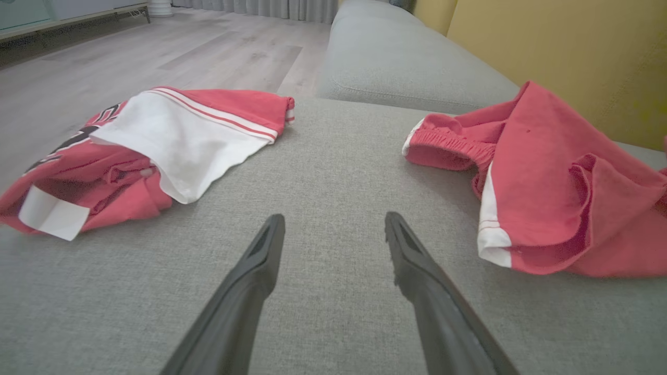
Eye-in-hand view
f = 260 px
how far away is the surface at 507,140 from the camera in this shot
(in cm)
19.2 cm

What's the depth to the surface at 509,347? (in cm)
14.7 cm

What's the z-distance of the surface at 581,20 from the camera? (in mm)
567 mm

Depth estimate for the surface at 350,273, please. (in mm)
170 mm

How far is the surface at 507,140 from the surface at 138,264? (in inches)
10.9 in

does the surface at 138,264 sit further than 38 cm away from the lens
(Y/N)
N

